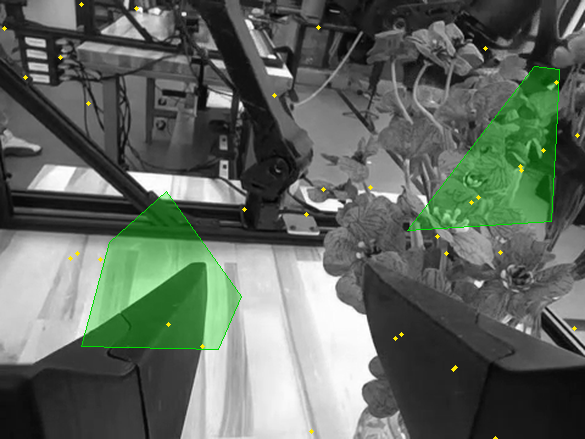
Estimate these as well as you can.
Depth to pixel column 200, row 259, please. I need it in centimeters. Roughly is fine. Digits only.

52

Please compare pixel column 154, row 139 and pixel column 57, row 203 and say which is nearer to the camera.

pixel column 57, row 203

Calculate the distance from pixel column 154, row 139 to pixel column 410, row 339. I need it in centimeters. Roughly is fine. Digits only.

245

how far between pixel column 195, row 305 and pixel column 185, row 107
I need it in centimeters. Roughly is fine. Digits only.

279

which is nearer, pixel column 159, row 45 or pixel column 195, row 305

pixel column 195, row 305

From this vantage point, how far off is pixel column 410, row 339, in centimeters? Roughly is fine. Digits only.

8

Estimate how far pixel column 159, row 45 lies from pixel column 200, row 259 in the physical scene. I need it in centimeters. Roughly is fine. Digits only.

117

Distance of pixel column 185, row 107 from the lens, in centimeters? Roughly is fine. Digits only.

266

